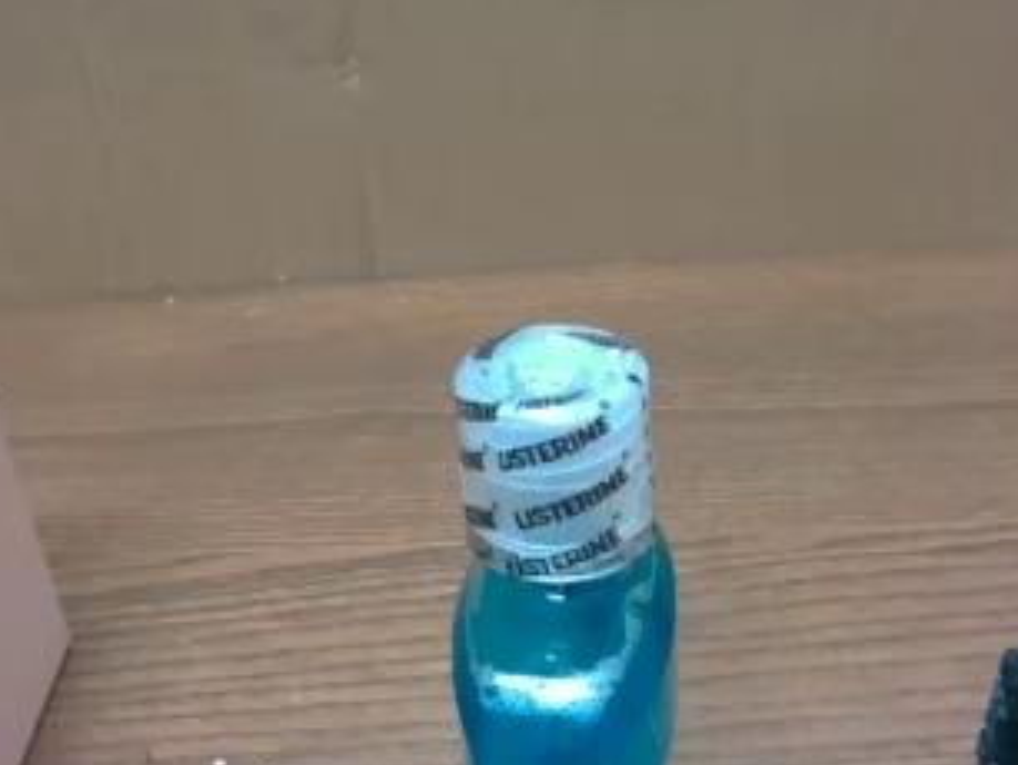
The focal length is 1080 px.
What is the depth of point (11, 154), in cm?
61.8
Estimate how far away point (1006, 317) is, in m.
0.53
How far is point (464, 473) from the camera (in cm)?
17.4
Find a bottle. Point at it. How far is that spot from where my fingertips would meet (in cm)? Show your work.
Where the fingertips would meet: pixel (453, 707), depth ≈ 9.5 cm
Bottle: pixel (567, 620), depth ≈ 17.1 cm
Forward = object depth - fingertip depth = 17.1 - 9.5 = 7.6 cm
Right of the fingertips ≈ 1.8 cm
Down from the fingertips ≈ 1.4 cm
Total distance = sqrt(forward^2 + right^2 + down^2) = sqrt(7.6^2 + 1.8^2 + 1.4^2) = 7.9 cm
